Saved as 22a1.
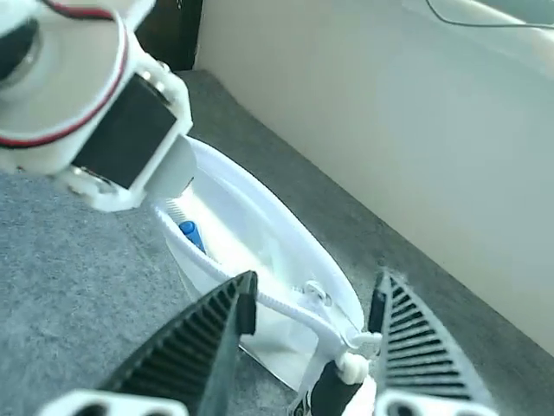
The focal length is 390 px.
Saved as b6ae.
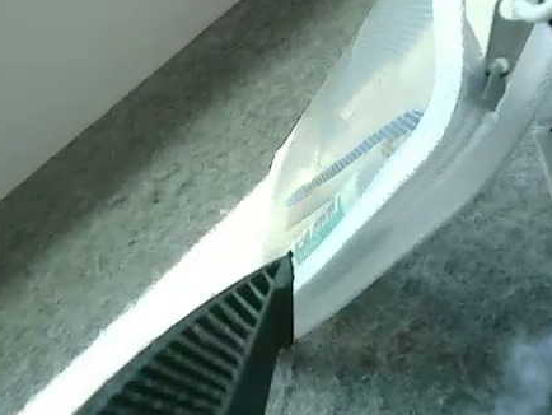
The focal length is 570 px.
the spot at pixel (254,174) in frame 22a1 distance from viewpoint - 528 millimetres.
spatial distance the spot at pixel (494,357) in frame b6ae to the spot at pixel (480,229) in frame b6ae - 65 millimetres.
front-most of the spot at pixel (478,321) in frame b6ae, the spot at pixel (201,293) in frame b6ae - The spot at pixel (478,321) in frame b6ae.
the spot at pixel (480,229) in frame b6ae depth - 278 millimetres.
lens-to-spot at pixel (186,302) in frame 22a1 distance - 351 millimetres.
